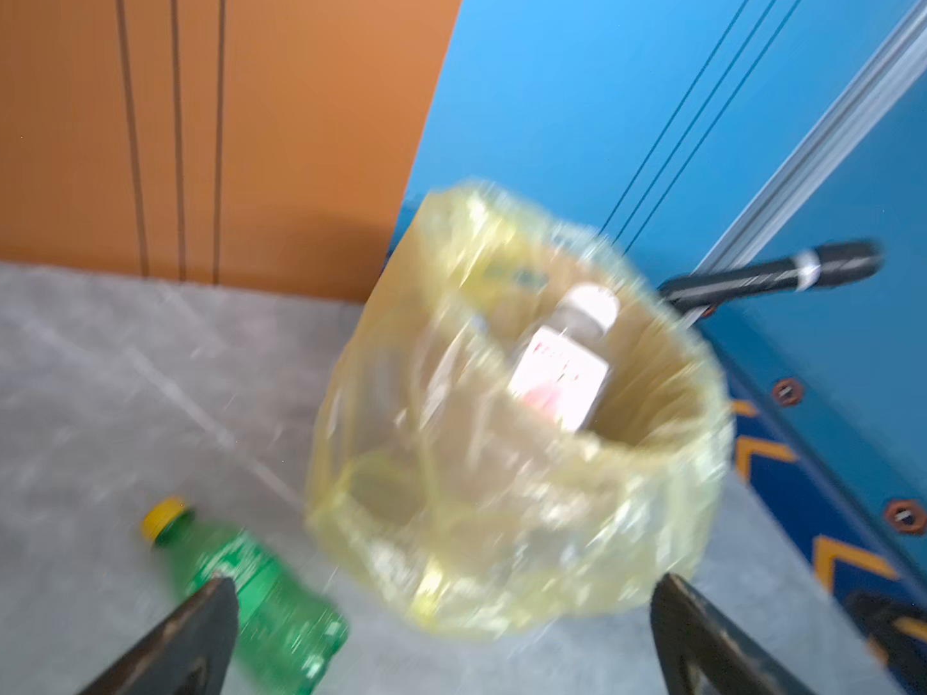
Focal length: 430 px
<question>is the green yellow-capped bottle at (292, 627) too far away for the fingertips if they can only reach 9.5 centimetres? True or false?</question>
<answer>True.</answer>
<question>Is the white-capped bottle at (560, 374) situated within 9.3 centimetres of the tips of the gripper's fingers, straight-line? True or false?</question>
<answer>False.</answer>
